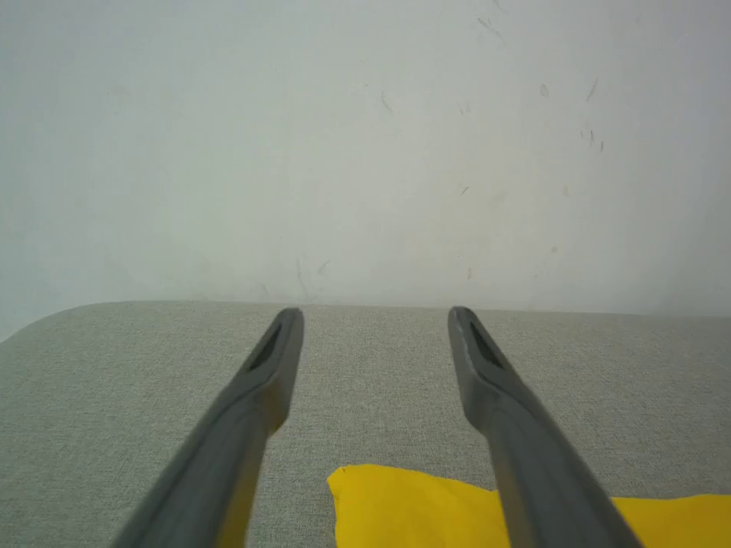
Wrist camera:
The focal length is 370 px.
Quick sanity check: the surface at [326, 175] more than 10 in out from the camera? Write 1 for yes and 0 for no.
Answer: 1
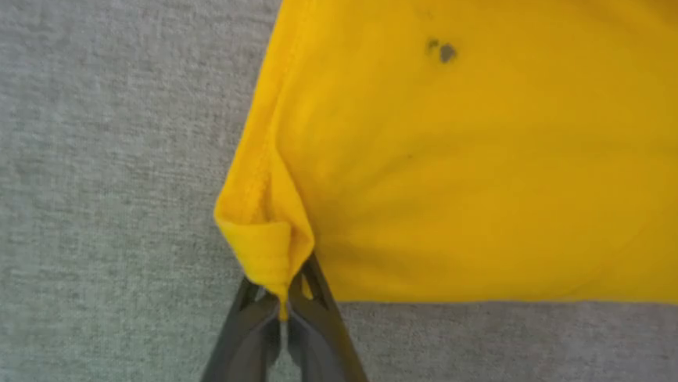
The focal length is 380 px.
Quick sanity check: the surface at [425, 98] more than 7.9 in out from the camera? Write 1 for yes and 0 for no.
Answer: 0
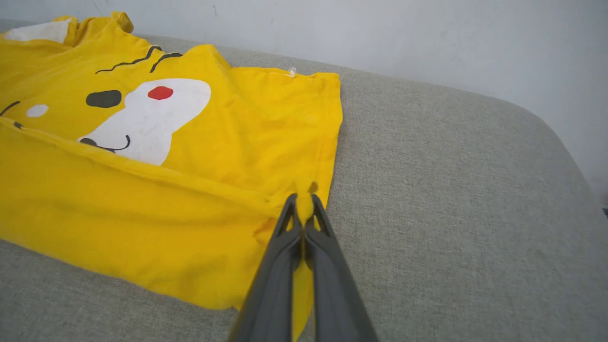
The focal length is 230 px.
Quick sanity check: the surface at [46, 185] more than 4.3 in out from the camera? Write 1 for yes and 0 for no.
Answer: 1
